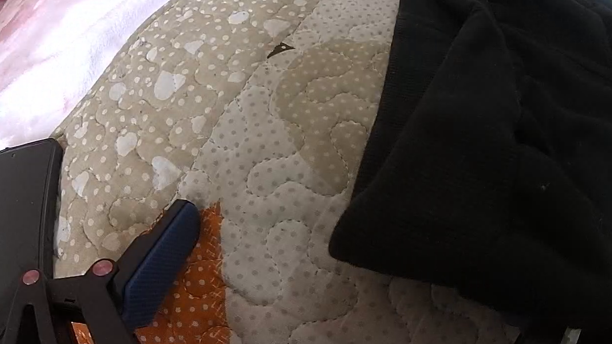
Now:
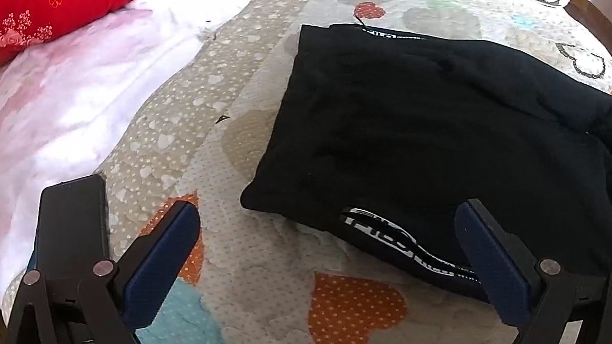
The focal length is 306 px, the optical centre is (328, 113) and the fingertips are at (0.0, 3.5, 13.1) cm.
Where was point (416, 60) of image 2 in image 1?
[580, 8]
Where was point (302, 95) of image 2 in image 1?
[434, 24]
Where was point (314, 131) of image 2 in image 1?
[491, 87]
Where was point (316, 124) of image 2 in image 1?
[489, 74]
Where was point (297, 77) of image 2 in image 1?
out of view
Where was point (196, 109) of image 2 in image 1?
[232, 31]
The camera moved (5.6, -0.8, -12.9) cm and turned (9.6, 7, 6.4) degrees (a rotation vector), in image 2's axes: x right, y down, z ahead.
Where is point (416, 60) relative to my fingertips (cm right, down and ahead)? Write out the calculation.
In image 1: (580, 8)
Lens distortion: too large to triangulate
Depth ≈ 31.0 cm
Right of the camera ≈ 9.3 cm
Down from the camera ≈ -5.6 cm
Offset = (right, down, depth) − fingertips = (9.3, -5.6, 31.0) − (0.0, 3.5, 13.1) = (9.3, -9.1, 17.9) cm
Between the fingers? no
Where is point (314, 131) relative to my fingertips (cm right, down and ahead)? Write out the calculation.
In image 1: (491, 87)
Lens distortion: large, but it has little effect on this depth
With the camera's turn undone = (491, 87) rotated by (-9.6, -7, -6.4) degrees = (444, 123)
Disparity in x = 444 − 314 = 130 px
Pixels from centre = 444 − 328 = 116 px
Depth = (focal length × move right − pixels from centre × move ahead) ÷ disparity = (306 × 5.6 − 116 × (-12.9)) ÷ 130 = (1713.6 − (-1496.4)) ÷ 130 = 3210 ÷ 130 = 24.7 cm
Right of the camera = (x − centre x) × depth ÷ focal length = (314 − 328) × 24.7 ÷ 306 = -1.1 cm
Down from the camera = (y − centre y) × depth ÷ focal length = (131 − 113) × 24.7 ÷ 306 = 1.5 cm
Offset = (right, down, depth) − fingertips = (-1.1, 1.5, 24.7) − (0.0, 3.5, 13.1) = (-1.1, -2.0, 11.6) cm
Between the fingers? no
